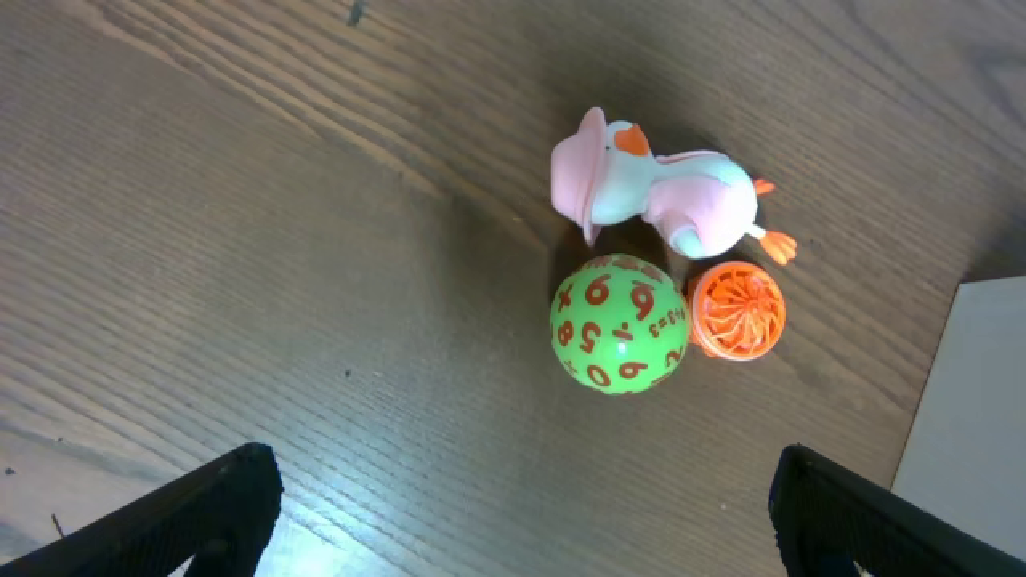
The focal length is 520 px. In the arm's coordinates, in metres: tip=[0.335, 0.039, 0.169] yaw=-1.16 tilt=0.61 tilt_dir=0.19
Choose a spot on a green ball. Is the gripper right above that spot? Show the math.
Green ball: pixel (621, 321)
Going straight down, the gripper lands at: (461, 399)
Gap right in the image ≈ 0.063 m
Gap up in the image ≈ 0.038 m
Image right, in the arm's axes = (cos(yaw), sin(yaw)) = (cos(-1.16), sin(-1.16)) = (0.399, -0.917)
Image up, in the arm's axes = (-sin(yaw), cos(yaw)) = (0.917, 0.399)
Move = gap right × image right + gap up × image up = 0.063 × (0.399, -0.917) + 0.038 × (0.917, 0.399) = (0.060, -0.043) m
Target = tip + move = (0.335, 0.039) + (0.060, -0.043) = (0.395, -0.004) m
Length of the move = √(0.060² + (-0.043)²) = 0.074 m
Lined up (within 0.02 m)? 0.074 ≥ 0.02, so no
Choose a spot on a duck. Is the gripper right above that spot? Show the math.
Duck: pixel (690, 191)
Going straight down, the gripper lands at: (461, 399)
Gap right in the image ≈ 0.104 m
Gap up in the image ≈ 0.102 m
Image right, in the arm's axes = (cos(yaw), sin(yaw)) = (cos(-1.16), sin(-1.16)) = (0.399, -0.917)
Image up, in the arm's axes = (-sin(yaw), cos(yaw)) = (0.917, 0.399)
Move = gap right × image right + gap up × image up = 0.104 × (0.399, -0.917) + 0.102 × (0.917, 0.399) = (0.135, -0.055) m
Target = tip + move = (0.335, 0.039) + (0.135, -0.055) = (0.470, -0.016) m
Length of the move = √(0.135² + (-0.055)²) = 0.146 m
Lined up (within 0.02 m)? 0.146 ≥ 0.02, so no
